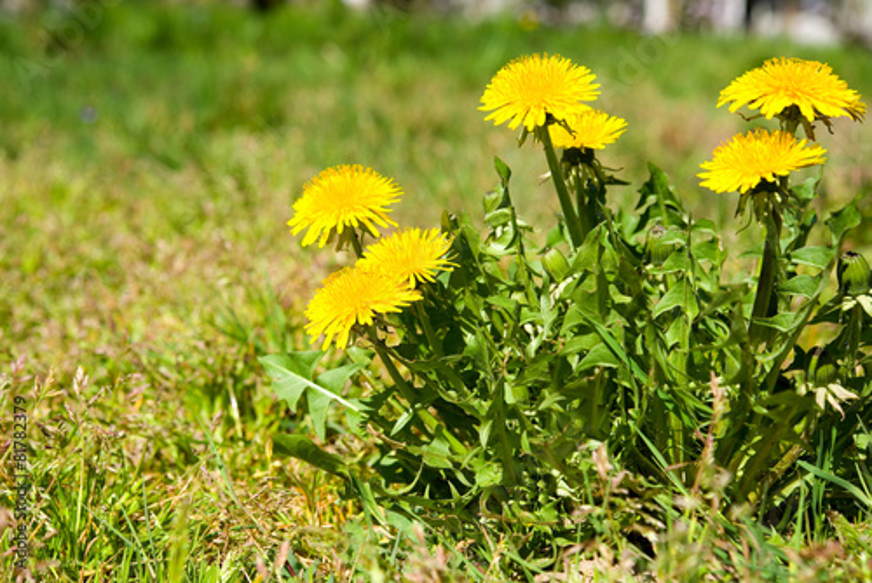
- depth to the green leaf at 300,376 (cm): 40
- depth at the green stem at 766,278 (cm): 35
